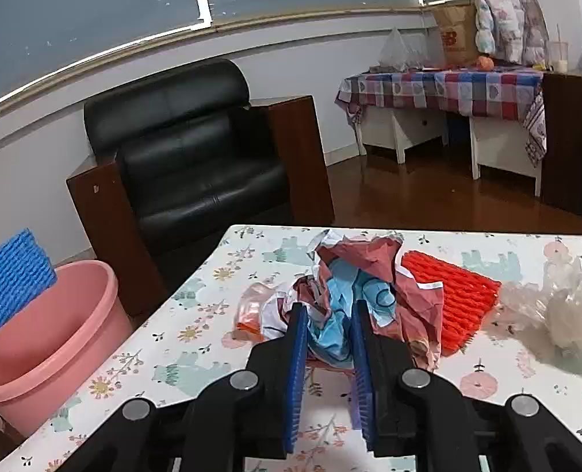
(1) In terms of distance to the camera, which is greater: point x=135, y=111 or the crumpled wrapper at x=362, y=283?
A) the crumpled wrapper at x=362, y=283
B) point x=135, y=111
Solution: B
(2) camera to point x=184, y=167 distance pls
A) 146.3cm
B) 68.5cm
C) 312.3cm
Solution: A
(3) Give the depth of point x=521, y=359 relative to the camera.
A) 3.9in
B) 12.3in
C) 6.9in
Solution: C
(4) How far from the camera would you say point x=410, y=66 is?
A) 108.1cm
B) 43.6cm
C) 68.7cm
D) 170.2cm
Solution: D
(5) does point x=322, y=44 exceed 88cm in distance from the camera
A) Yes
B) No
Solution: A
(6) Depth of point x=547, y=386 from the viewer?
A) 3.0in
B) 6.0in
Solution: B
